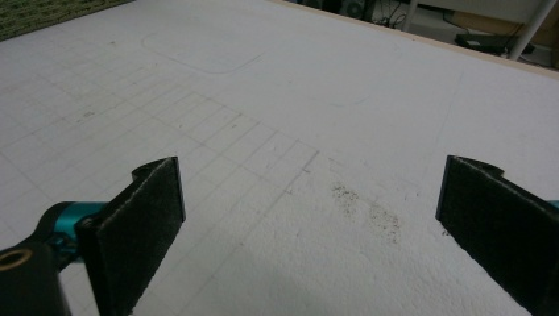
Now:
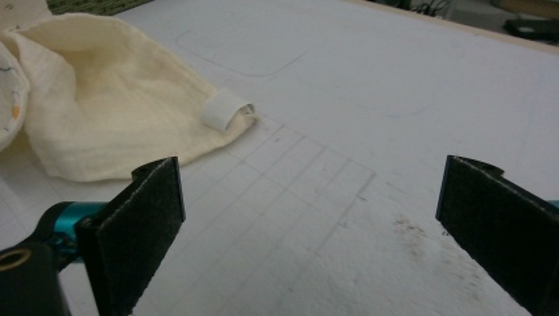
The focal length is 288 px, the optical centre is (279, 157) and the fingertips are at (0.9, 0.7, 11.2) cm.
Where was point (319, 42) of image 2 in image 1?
[276, 45]
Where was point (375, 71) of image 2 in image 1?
[324, 69]
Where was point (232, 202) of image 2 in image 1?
[192, 177]
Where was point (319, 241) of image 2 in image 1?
[268, 205]
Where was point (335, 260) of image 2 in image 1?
[281, 219]
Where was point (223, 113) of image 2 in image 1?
[186, 105]
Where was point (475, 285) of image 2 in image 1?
[394, 232]
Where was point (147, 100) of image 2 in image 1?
[115, 94]
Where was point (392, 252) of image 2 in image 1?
[329, 211]
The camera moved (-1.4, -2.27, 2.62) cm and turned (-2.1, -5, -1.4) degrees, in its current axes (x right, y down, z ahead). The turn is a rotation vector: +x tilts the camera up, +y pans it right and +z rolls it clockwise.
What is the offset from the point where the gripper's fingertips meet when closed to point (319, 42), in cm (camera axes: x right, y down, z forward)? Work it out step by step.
Same point in image 1: (276, 45)
Lens distortion: small
Corrected for the turn = (276, 45) rotated by (2.1, 5, 1.4) degrees = (304, 33)
Parallax in x = 304 − 319 = -15 px
Pixels from centre = 304 − 279 = 25 px
Depth = (focal length × move right − pixels from centre × move ahead) ÷ parallax = (288 × (-1.4) − 25 × 2.62) ÷ (-15) = (-403.2 − 65.5) ÷ (-15) = -468.7 ÷ (-15) = 31.2 cm
Right of the camera = (x − centre x) × depth ÷ focal length = (319 − 279) × 31.2 ÷ 288 = 4.3 cm
Down from the camera = (y − centre y) × depth ÷ focal length = (42 − 157) × 31.2 ÷ 288 = -12.5 cm
From the fingertips = (right, down, depth) − fingertips = (4.3, -12.5, 31.2) − (0.9, 0.7, 11.2) = (3.4, -13.2, 20.0) cm
Between the fingers? no
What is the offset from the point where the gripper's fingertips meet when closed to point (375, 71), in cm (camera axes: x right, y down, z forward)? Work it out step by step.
Same point in image 1: (324, 69)
Lens distortion: small
Corrected for the turn = (324, 69) rotated by (2.1, 5, 1.4) degrees = (353, 57)
Parallax in x = 353 − 375 = -22 px
Pixels from centre = 353 − 279 = 74 px
Depth = (focal length × move right − pixels from centre × move ahead) ÷ parallax = (288 × (-1.4) − 74 × 2.62) ÷ (-22) = (-403.2 − 193.88) ÷ (-22) = -597.08 ÷ (-22) = 27.1 cm
Right of the camera = (x − centre x) × depth ÷ focal length = (375 − 279) × 27.1 ÷ 288 = 9.0 cm
Down from the camera = (y − centre y) × depth ÷ focal length = (71 − 157) × 27.1 ÷ 288 = -8.1 cm
From the fingertips = (right, down, depth) − fingertips = (9.0, -8.1, 27.1) − (0.9, 0.7, 11.2) = (8.1, -8.8, 15.9) cm
Between the fingers? no
